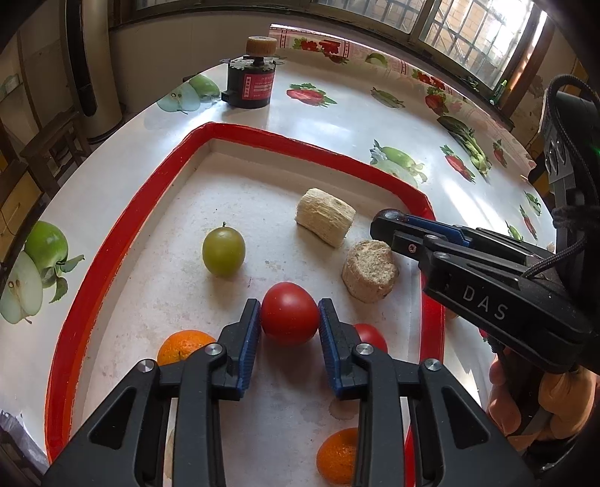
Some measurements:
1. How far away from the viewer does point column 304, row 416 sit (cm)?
about 10.2 centimeters
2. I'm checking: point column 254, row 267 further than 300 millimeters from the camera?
nope
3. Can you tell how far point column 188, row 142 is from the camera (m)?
about 0.153 meters
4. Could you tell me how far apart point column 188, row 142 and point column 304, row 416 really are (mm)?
about 201 millimeters
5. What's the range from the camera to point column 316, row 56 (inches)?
about 14.5 inches
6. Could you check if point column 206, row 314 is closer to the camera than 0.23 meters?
yep
